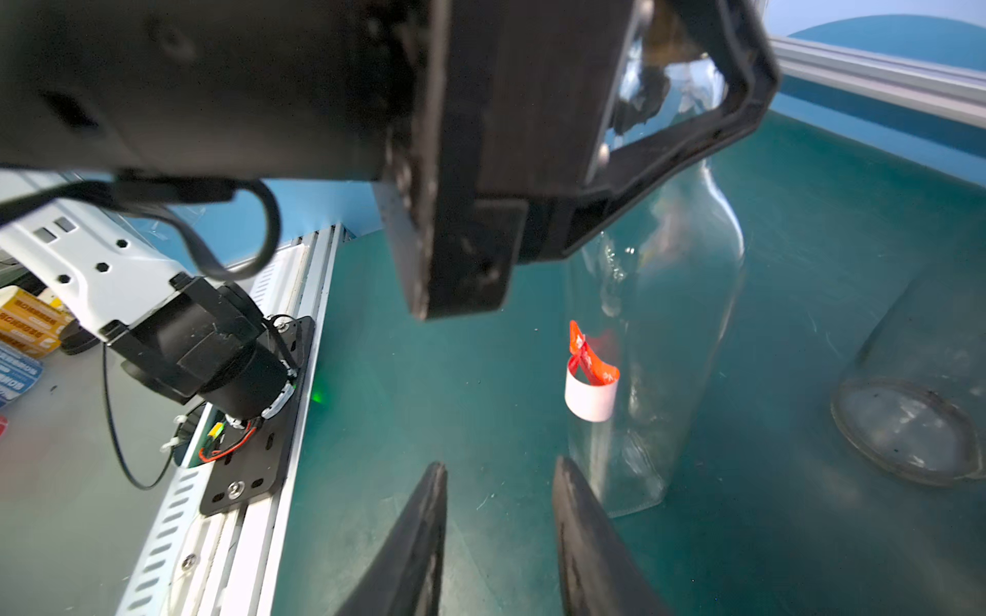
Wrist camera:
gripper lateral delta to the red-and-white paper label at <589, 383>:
Right 38 millimetres
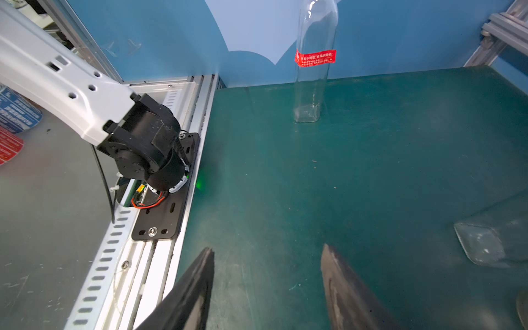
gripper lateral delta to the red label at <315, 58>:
Right 80 millimetres
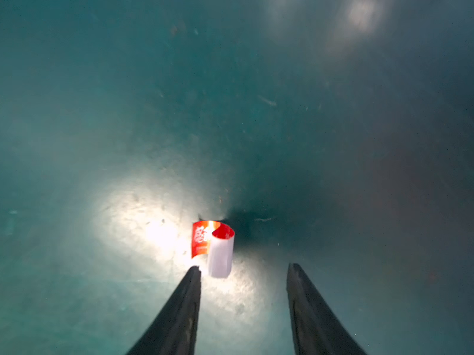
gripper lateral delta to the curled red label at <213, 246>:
Left 16 millimetres
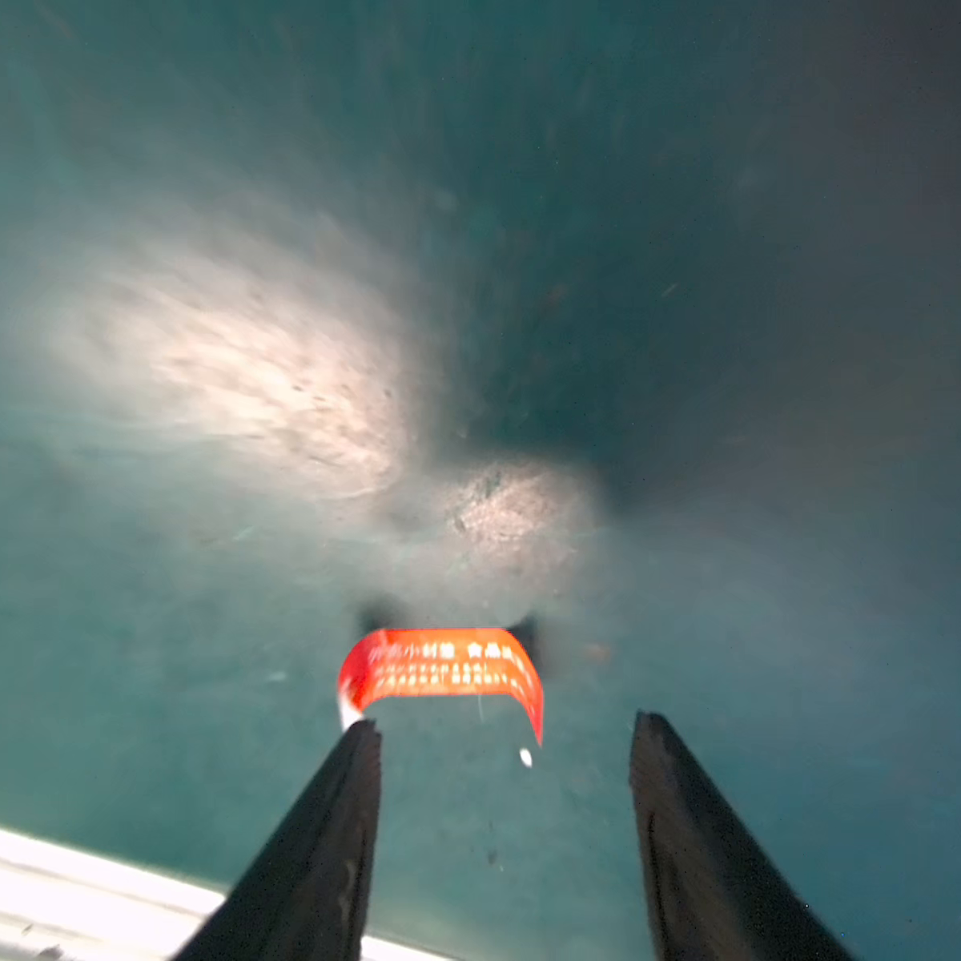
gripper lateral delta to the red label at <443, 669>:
Left 15 millimetres
